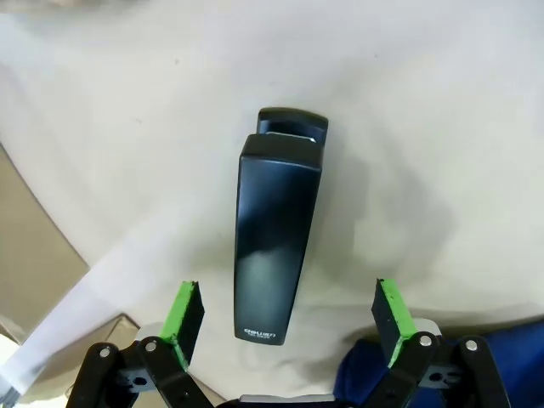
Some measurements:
Q: Can you tell how far the black stapler seen at (280, 230) is from the camera in inches?
A: 4.4 in
Q: The point at (449, 59) closer than 2 in to the lens?
A: no
Q: Is the point at (233, 394) or the point at (332, 19) the nearer one?
A: the point at (332, 19)
Q: Is the point at (199, 74) nearer than 10 in to the camera or not?
A: yes
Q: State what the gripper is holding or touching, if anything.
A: The gripper's jaws are open and not holding anything.
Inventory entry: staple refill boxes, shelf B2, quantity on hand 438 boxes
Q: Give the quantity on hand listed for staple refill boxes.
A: 438 boxes
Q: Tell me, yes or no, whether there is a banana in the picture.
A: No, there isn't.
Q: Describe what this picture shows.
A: A black stapler lies on a white surface in front of an open gripper with green-padded fingers, with blue fabric at the lower right and tan cardboard-like material at the left.
